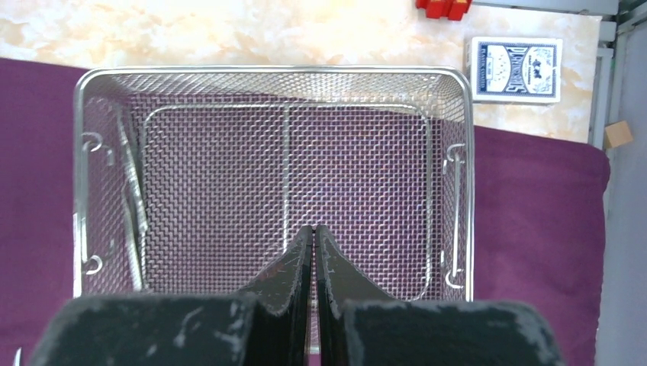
1. is point x=366, y=110 further away than 0.5 meters from cam
Answer yes or no.
no
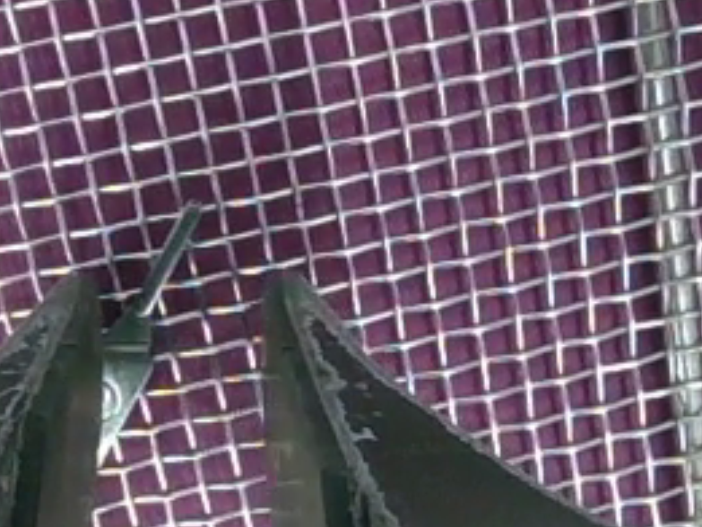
2. is point x=687, y=243 further away than 0.07 meters from cam
Answer yes or no.
yes
